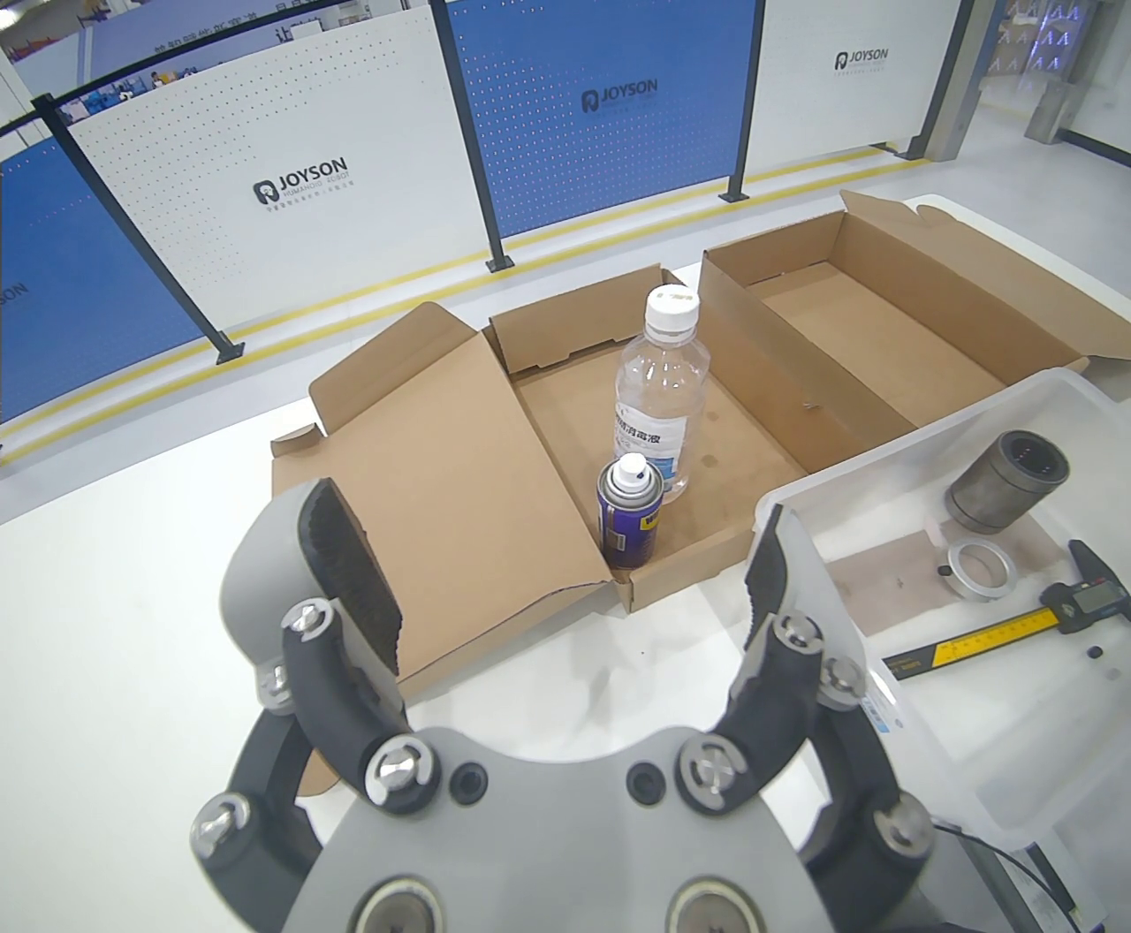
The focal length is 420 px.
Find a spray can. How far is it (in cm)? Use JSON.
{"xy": [630, 487], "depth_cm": 26.4}
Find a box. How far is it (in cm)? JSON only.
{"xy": [905, 299], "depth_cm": 47.4}
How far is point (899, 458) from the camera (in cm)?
28.1
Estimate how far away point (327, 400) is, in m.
0.44
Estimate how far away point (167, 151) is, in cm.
148.4
